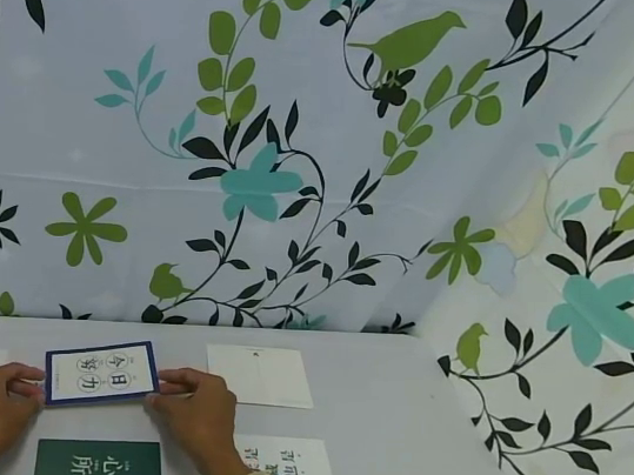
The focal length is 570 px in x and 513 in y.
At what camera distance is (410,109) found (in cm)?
68.3

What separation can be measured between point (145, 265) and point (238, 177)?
194mm

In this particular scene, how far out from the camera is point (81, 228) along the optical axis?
0.665 meters

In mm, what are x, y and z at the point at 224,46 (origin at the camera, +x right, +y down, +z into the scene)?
(-90, -213, 552)

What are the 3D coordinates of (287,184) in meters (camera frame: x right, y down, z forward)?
(-0.037, -0.073, 0.713)

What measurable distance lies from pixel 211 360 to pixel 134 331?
4.65 inches

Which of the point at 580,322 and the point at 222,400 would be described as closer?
the point at 222,400

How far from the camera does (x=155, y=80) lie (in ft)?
1.810

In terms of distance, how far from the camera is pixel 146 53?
1.731 ft

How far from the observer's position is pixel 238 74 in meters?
0.582

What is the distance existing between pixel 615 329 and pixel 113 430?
22.46 inches

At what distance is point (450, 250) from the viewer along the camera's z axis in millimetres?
921

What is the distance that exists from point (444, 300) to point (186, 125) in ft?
1.775

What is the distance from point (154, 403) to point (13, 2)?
526 mm

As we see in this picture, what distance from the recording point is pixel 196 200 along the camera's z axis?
2.253 ft

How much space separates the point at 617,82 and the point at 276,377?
56.5cm

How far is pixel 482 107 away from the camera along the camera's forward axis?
2.310 ft

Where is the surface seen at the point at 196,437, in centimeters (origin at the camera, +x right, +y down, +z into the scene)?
(-13.0, 24.0, 62.0)

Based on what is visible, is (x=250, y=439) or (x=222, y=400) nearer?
(x=222, y=400)

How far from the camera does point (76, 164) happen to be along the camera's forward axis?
1.963 feet
